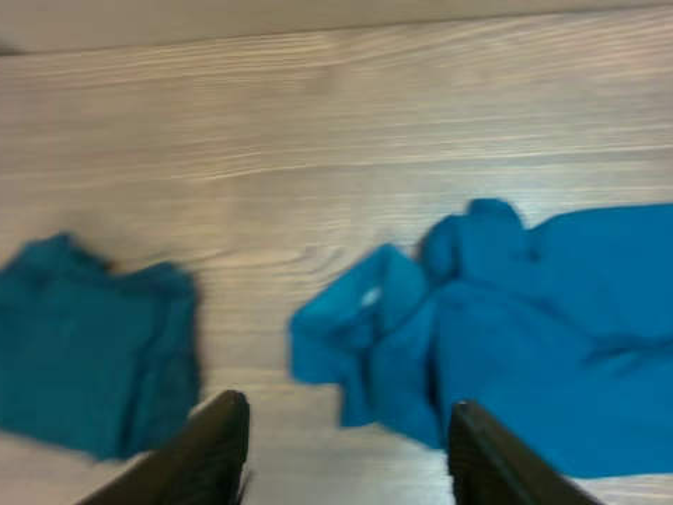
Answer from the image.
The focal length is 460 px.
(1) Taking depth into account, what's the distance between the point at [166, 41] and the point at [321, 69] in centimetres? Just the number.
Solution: 19.3
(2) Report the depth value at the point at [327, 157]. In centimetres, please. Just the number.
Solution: 49.1
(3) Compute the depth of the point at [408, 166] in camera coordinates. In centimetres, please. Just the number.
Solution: 47.6
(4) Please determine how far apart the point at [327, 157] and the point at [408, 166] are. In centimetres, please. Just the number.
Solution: 8.7
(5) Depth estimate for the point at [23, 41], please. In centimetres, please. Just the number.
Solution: 55.0
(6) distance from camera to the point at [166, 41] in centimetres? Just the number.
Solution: 54.4
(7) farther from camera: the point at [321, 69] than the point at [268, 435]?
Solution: yes
